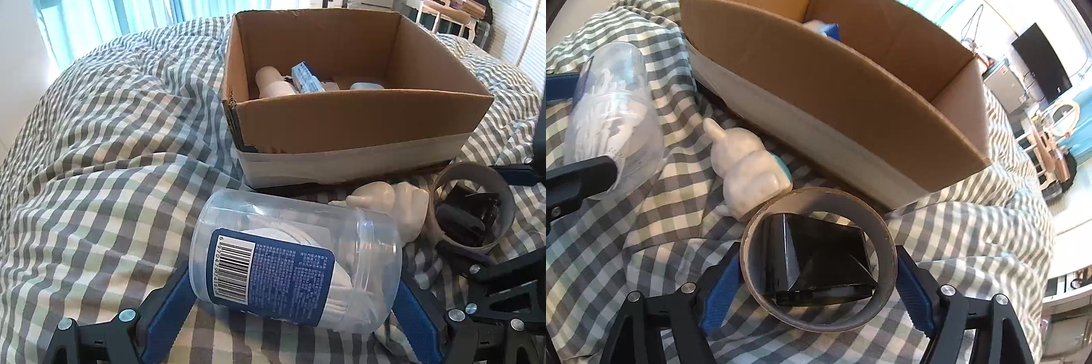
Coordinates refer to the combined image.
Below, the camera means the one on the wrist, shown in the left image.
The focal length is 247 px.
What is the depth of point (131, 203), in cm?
12.2
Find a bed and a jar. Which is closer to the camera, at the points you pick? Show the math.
Bed: at (99, 146), depth ≈ 14.7 cm
Jar: at (296, 261), depth ≈ 8.8 cm
Comparison: 8.8 < 14.7
Answer: jar
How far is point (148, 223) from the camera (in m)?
0.119
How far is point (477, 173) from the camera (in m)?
0.177
